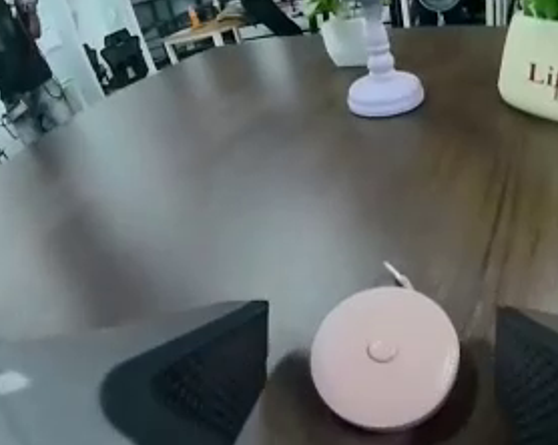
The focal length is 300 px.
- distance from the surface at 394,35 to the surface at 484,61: 10.7 in.
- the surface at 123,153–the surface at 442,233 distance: 15.8 in.
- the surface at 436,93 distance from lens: 9.8 in.
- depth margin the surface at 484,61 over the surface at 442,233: 5.5 in.
